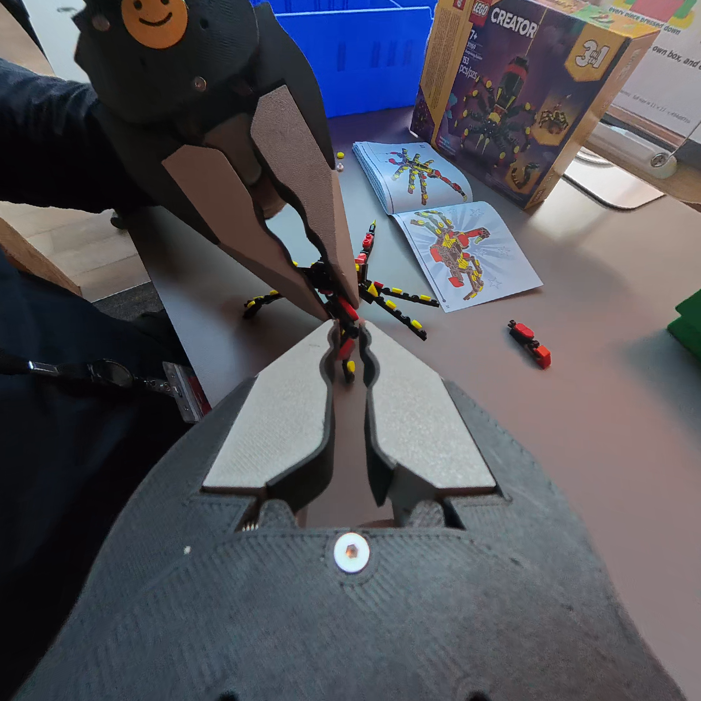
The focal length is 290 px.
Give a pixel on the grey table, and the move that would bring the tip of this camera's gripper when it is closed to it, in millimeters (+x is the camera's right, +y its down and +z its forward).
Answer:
[569,417], offset (162, 64, 65)

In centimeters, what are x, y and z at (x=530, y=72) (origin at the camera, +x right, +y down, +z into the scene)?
(16.6, -25.6, 27.1)

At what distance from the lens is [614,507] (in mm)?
189

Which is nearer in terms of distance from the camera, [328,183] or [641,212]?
[328,183]

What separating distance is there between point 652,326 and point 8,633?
1.632 feet

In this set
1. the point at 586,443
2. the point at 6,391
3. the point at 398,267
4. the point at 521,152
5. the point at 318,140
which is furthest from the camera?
the point at 521,152

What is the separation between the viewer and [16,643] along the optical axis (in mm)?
160

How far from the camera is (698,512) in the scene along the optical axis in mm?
191

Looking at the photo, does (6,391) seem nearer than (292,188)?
No

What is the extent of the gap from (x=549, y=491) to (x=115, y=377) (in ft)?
0.917

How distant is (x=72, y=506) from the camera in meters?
0.182

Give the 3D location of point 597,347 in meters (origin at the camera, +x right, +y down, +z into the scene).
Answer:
(0.210, -0.003, 0.251)

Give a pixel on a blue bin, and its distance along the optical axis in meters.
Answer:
[364, 57], 0.360 meters

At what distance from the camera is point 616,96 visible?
0.290m

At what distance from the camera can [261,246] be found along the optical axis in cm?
13.6

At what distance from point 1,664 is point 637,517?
1.224 feet

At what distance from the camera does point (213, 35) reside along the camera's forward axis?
0.122 metres

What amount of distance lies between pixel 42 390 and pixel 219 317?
4.56 inches

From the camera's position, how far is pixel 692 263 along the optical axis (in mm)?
312

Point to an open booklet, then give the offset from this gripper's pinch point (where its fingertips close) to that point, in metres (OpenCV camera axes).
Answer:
(455, 227), offset (0.107, -0.111, 0.145)
